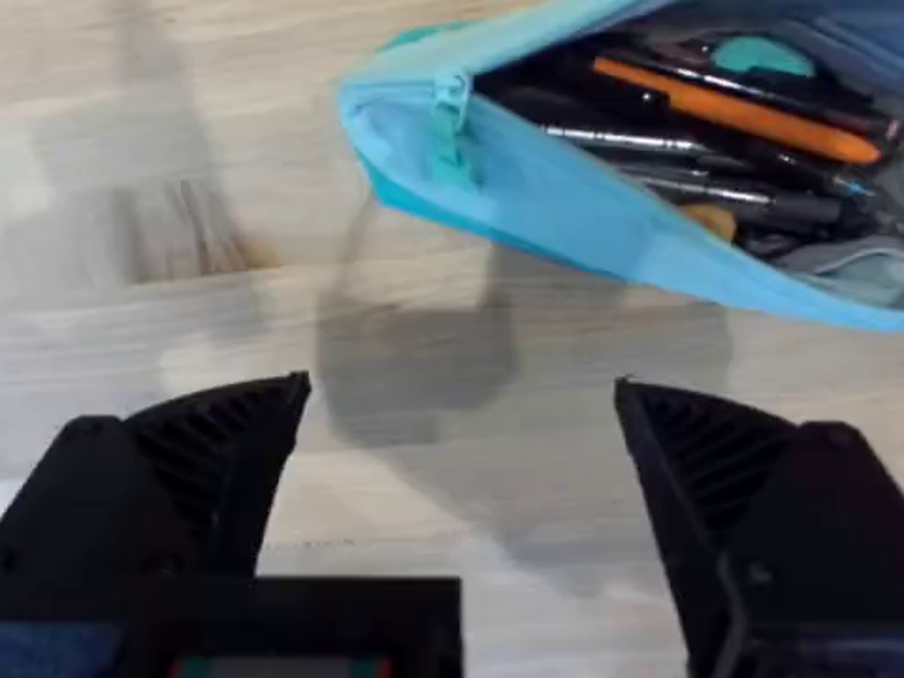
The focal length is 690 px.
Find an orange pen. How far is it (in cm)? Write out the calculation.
Position in the image: (705, 104)
Edge pixels: (592, 69), (880, 157)
Apparent size = √((880 − 592)² + (157 − 69)²) = 301 px
Real size ≈ 11.5 cm
Distance = focal length × real size ÷ apparent size = 690 × 11.5 ÷ 301 = 26.4 cm
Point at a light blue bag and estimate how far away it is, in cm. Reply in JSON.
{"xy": [468, 168], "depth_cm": 23.4}
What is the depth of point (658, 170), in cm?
27.1
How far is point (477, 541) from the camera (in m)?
0.337
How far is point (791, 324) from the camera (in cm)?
30.9
